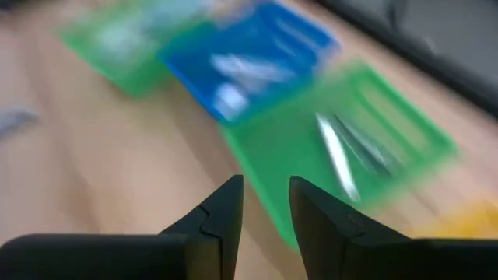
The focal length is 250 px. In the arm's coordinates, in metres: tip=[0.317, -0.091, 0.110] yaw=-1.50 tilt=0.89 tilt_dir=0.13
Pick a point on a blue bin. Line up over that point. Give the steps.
Blue bin: pixel (247, 61)
Where the gripper would land: (270, 236)
Gap right in the picture ≈ -0.018 m
Gap up in the picture ≈ 0.193 m
Picture right, in the arm's axes = (cos(yaw), sin(yaw)) = (cos(-1.50), sin(-1.50)) = (0.071, -0.997)
Picture up, in the arm's axes = (-sin(yaw), cos(yaw)) = (0.997, 0.071)
Move = gap right · picture right + gap up · picture up = -0.018 · (0.071, -0.997) + 0.193 · (0.997, 0.071) = (0.191, 0.032) m
Goal = tip + move = (0.317, -0.091) + (0.191, 0.032) = (0.508, -0.059) m
Distance to move = √(0.191² + 0.032²) = 0.194 m
Lined up before the move (within 0.02 m)? 0.194 ≥ 0.02, so no
